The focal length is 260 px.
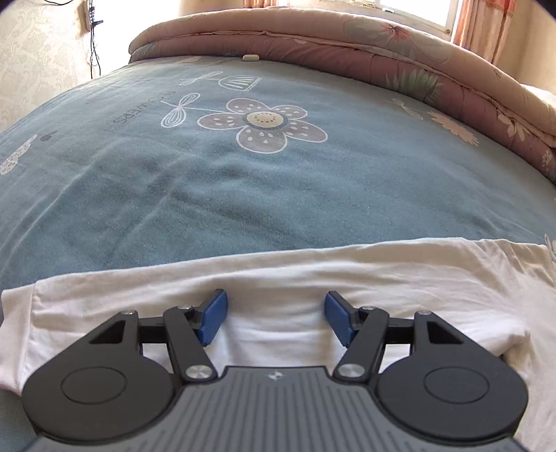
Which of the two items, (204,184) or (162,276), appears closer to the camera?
(162,276)

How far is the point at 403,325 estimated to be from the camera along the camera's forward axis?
0.089 meters

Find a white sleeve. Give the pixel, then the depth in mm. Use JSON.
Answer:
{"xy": [278, 274], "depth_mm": 170}

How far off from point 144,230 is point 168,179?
0.064m

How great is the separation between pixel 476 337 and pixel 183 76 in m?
0.668

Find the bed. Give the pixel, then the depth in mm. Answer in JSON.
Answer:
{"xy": [243, 181], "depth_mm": 240}

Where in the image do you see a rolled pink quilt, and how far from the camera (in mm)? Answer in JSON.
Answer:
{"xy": [347, 52], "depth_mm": 581}

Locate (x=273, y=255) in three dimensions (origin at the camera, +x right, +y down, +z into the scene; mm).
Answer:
(-1, 14, 180)

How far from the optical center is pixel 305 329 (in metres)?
0.148

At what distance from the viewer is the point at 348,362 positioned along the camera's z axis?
0.213 feet

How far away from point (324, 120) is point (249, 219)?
0.240m

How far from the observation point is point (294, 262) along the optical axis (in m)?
0.178

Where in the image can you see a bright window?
(417, 10)

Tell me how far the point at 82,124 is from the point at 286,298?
17.31 inches

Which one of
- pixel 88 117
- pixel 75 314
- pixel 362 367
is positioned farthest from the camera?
pixel 88 117

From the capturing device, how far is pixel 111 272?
6.21 inches

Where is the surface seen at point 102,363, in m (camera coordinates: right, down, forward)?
(-0.049, 0.037, 0.055)

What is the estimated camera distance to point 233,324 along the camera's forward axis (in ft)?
0.481

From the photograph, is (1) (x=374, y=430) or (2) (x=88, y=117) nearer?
(1) (x=374, y=430)

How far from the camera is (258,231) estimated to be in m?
0.200

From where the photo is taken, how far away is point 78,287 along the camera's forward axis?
14.6 centimetres
